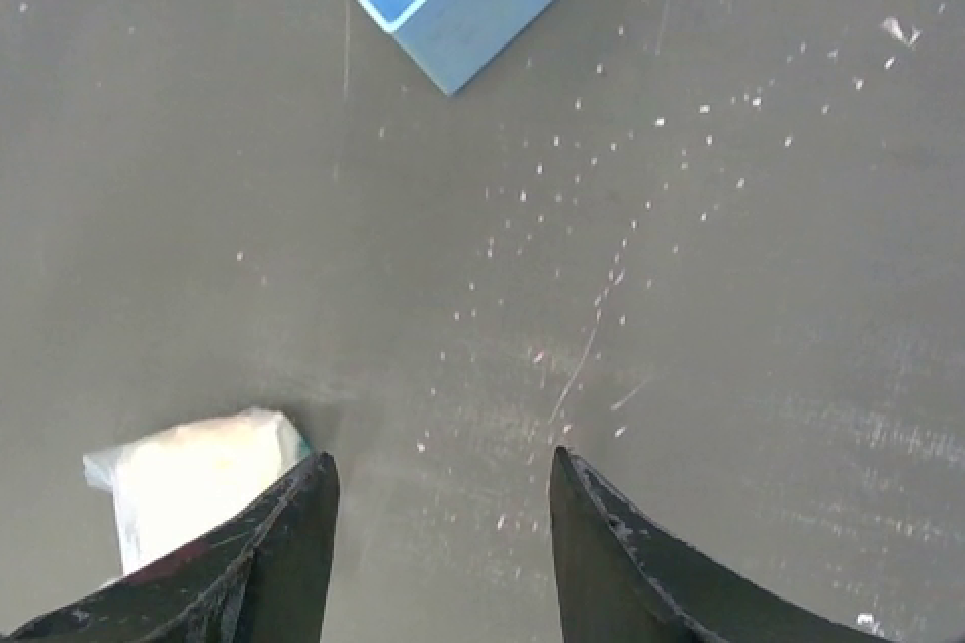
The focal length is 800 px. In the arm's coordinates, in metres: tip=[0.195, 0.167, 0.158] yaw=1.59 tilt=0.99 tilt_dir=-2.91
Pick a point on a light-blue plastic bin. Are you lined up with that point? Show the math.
Light-blue plastic bin: pixel (456, 7)
Spot straight below the gripper: (568, 451)
Offset right in the picture ≈ -0.025 m
Offset up in the picture ≈ 0.142 m
Picture right, in the arm's axes = (cos(yaw), sin(yaw)) = (cos(1.59), sin(1.59)) = (-0.019, 1.000)
Picture up, in the arm's axes = (-sin(yaw), cos(yaw)) = (-1.000, -0.019)
Move = offset right × picture right + offset up × picture up = -0.025 × (-0.019, 1.000) + 0.142 × (-1.000, -0.019) = (-0.142, -0.028) m
New position = tip + move = (0.195, 0.167) + (-0.142, -0.028) = (0.053, 0.139) m
Length of the move = √((-0.142)² + (-0.028)²) = 0.145 m
Lined up (within 0.02 m)? 0.145 ≥ 0.02, so no
